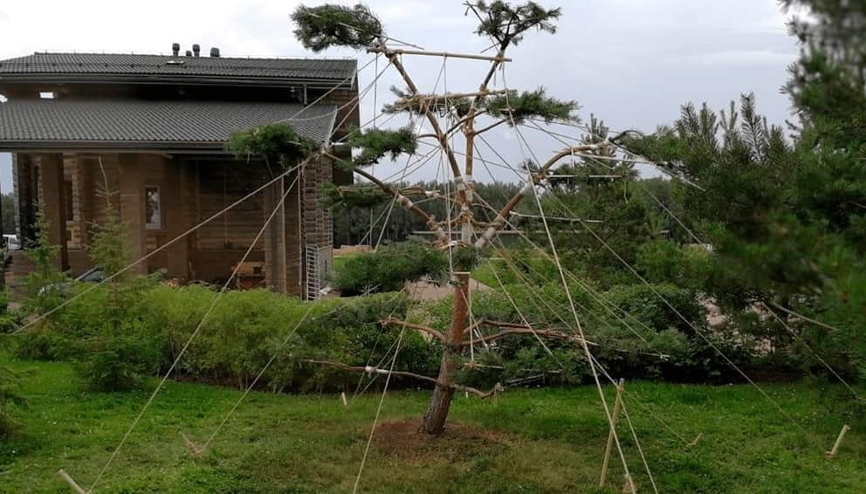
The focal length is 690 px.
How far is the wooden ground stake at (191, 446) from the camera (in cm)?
540.2
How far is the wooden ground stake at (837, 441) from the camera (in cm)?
565.6
